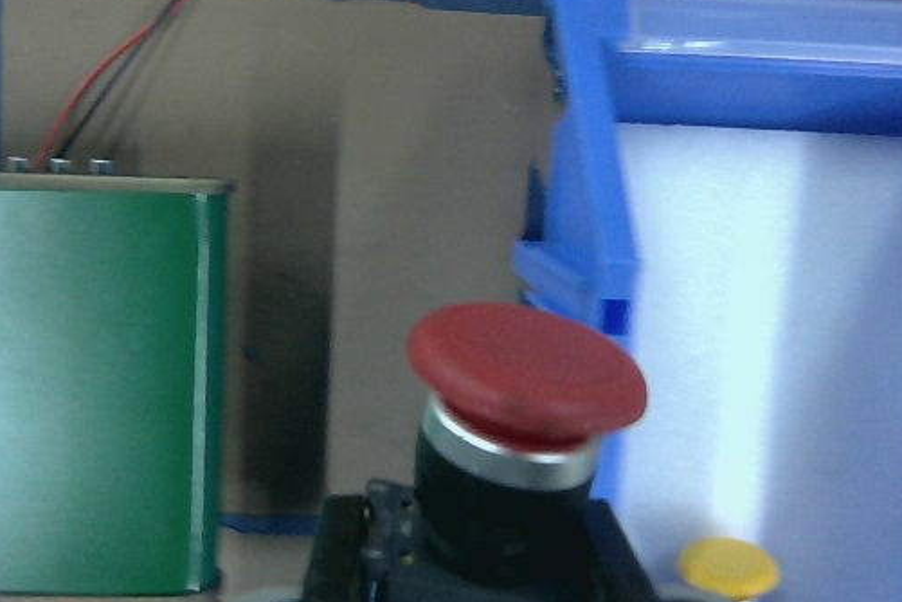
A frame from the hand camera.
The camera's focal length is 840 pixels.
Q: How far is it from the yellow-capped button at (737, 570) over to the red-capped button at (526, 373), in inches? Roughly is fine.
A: 11 in.
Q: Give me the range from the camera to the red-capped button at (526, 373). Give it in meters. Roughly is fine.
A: 0.14 m.
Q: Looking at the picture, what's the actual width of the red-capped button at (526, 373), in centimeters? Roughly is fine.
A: 4 cm.
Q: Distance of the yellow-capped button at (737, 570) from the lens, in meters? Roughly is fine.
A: 0.35 m.
